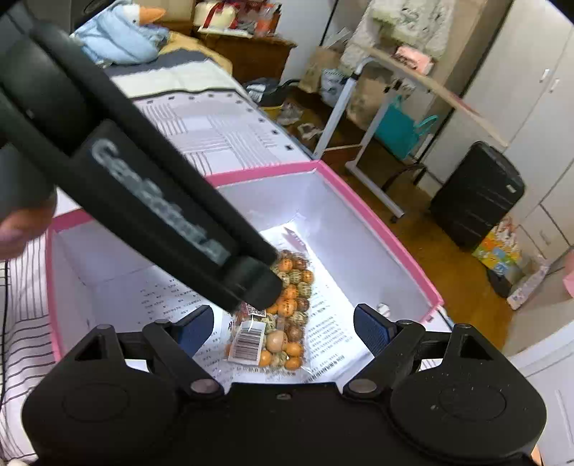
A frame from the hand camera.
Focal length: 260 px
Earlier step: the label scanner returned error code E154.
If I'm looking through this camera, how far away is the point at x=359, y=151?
~1198 mm
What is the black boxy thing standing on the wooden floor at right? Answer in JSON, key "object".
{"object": "suitcase"}
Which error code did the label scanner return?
E154
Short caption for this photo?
Gripper over a bin holding a bead packet
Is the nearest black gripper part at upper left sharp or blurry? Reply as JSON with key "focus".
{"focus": "blurry"}
